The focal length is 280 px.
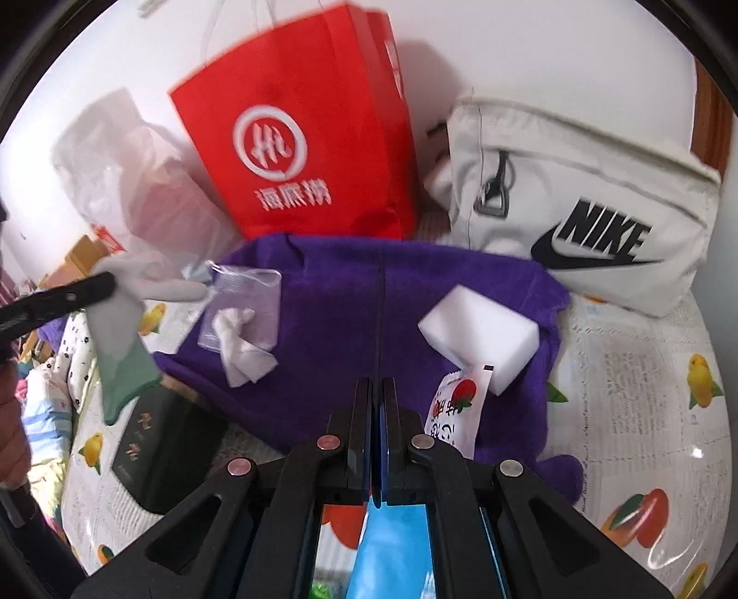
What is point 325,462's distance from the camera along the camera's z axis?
7.1 centimetres

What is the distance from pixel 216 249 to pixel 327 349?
0.236 m

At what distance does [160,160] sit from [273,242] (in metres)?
0.218

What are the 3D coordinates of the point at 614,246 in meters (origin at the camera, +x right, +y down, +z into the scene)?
(0.209, -0.059, 0.178)

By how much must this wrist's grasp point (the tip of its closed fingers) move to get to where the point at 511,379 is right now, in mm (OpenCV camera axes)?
(92, 9, 46)

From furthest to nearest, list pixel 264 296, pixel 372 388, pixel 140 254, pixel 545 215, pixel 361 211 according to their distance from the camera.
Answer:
pixel 264 296
pixel 361 211
pixel 545 215
pixel 140 254
pixel 372 388

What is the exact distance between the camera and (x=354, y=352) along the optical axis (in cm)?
24.6

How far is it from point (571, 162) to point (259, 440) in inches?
14.05

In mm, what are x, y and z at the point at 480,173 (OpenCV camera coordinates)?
(98, -130, 228)

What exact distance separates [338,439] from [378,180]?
23.1cm

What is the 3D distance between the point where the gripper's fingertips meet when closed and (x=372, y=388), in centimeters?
2.1

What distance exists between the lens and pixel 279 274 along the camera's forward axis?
31.8 centimetres

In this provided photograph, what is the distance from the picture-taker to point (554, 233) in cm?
20.2

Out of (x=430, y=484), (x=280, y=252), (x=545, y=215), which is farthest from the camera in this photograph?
(x=280, y=252)

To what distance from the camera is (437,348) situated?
21.9 cm

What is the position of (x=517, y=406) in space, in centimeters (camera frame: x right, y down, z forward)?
(9.8, 6.4, 17.2)

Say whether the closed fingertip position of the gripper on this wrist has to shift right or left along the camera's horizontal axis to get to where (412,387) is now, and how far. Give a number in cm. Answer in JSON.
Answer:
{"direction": "right", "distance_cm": 2.8}

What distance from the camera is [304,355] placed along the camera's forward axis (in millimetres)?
254

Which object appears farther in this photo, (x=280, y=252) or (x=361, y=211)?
(x=280, y=252)

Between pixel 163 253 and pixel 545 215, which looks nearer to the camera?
pixel 545 215

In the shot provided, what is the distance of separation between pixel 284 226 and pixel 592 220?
1.073 ft

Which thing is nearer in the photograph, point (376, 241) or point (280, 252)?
point (376, 241)

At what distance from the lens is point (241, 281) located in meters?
0.298

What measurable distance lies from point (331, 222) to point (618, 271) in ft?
0.976

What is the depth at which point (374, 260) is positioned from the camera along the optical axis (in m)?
0.296

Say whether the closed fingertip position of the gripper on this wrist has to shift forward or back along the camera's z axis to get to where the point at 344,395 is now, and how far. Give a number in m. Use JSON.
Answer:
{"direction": "forward", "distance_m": 0.093}

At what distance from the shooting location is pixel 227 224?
0.351 meters
